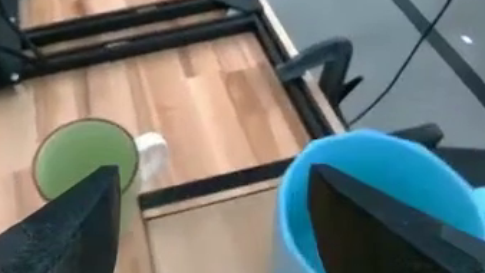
### If the image were mirrored left-to-right, which side would the green mug at [83, 157] be on relative to the blue mug at [409, 174], left or right?
right

### For which would a laser rangefinder at the camera measure a shorter light flight time: the blue mug at [409, 174] or the green mug at [83, 157]?
the blue mug

### Suppose a depth-based mist overlay is applied to the picture. Which of the green mug at [83, 157] or the blue mug at [409, 174] would be hidden more by the mist?
the green mug

### If you walked around to the far side and faced the camera, would the green mug at [83, 157] be on your right or left relative to the blue mug at [409, 174]?
right

